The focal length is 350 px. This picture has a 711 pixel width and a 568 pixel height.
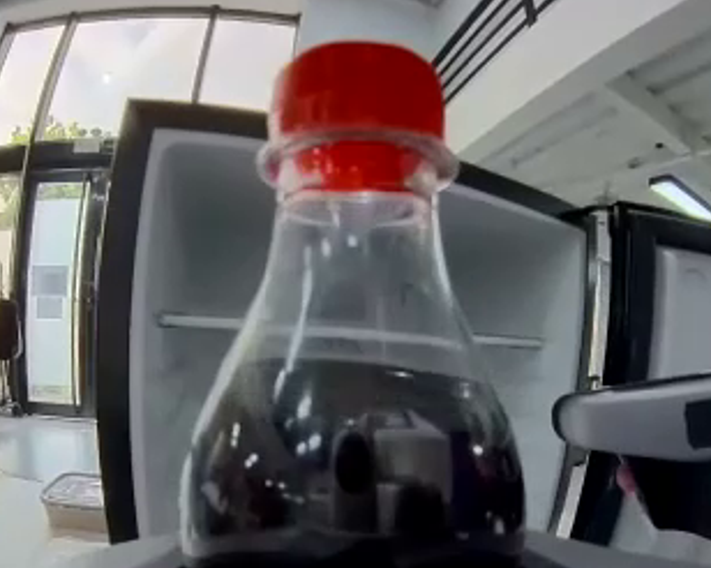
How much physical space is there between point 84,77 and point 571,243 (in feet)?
13.927

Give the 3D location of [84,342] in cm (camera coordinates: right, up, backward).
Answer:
(-246.2, -43.8, -263.4)

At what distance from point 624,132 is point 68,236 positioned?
14.594 ft

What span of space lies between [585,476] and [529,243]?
245mm

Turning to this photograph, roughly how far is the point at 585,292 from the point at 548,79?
1834mm

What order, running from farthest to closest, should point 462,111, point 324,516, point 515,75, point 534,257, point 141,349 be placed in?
point 462,111
point 515,75
point 534,257
point 141,349
point 324,516

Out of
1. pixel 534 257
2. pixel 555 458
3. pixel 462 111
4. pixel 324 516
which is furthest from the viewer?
pixel 462 111

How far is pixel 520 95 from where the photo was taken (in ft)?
5.947

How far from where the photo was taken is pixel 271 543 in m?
0.054

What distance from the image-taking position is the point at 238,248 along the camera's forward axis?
0.393 meters

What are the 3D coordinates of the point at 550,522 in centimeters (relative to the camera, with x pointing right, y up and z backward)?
(20.8, -23.7, -28.0)

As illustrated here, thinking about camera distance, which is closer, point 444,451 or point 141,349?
point 444,451

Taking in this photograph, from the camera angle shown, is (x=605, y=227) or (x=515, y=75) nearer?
(x=605, y=227)

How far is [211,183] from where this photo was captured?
25.3 cm

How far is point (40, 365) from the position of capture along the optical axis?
8.167 ft

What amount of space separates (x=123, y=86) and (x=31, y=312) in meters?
2.299

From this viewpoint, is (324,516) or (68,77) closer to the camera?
(324,516)

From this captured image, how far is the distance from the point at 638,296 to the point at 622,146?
2.721 metres

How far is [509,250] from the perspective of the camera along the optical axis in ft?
1.270

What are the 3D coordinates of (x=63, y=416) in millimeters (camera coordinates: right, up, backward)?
(-2765, -1131, -2500)

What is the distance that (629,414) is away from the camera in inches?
4.73

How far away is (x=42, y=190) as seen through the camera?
260.7 centimetres

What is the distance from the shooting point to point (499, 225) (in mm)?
322
